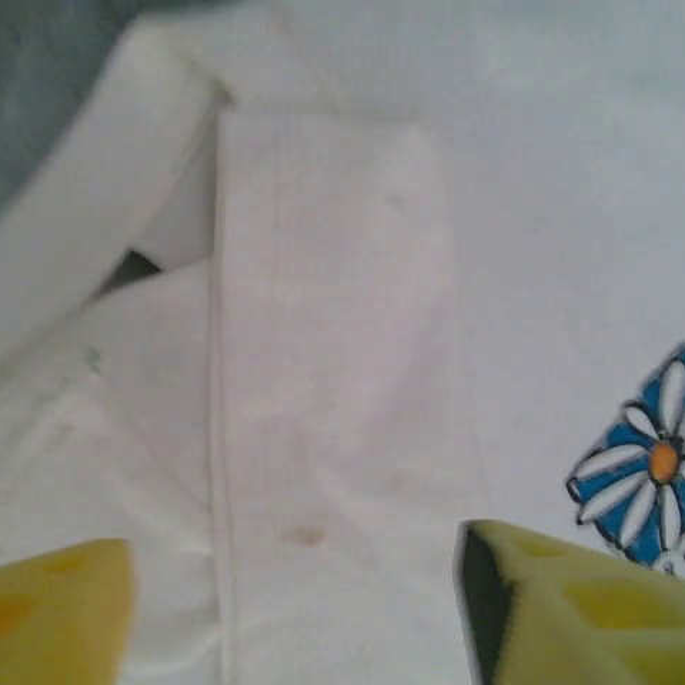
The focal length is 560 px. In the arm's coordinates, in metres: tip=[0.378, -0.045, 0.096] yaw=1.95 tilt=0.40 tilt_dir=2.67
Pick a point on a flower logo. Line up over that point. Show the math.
Flower logo: pixel (665, 463)
Spot straight below the gripper: (211, 406)
Offset right in the image ≈ 0.185 m
Offset up in the image ≈ -0.044 m
Image right, in the arm's axes = (cos(yaw), sin(yaw)) = (cos(1.95), sin(1.95)) = (-0.370, 0.929)
Image up, in the arm's axes = (-sin(yaw), cos(yaw)) = (-0.929, -0.370)
Move = offset right × image right + offset up × image up = 0.185 × (-0.370, 0.929) + (-0.044) × (-0.929, -0.370) = (-0.028, 0.188) m
Target = tip + move = (0.378, -0.045) + (-0.028, 0.188) = (0.350, 0.143) m
Distance to move = √((-0.028)² + 0.188²) = 0.190 m
Lined up before the move (within 0.02 m)? 0.190 ≥ 0.02, so no
